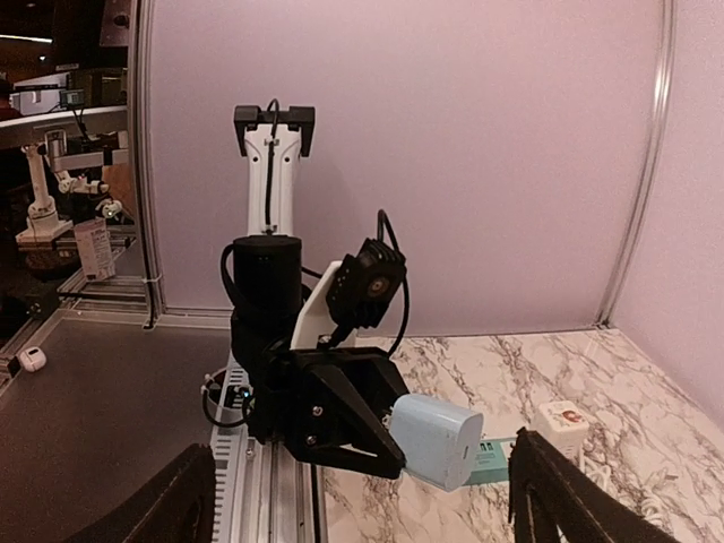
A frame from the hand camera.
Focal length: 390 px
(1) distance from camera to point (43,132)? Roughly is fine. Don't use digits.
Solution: fifty-eight centimetres
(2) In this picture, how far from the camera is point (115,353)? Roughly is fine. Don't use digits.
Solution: fifty-seven centimetres
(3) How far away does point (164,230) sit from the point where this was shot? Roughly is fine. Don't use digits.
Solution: sixty-five centimetres
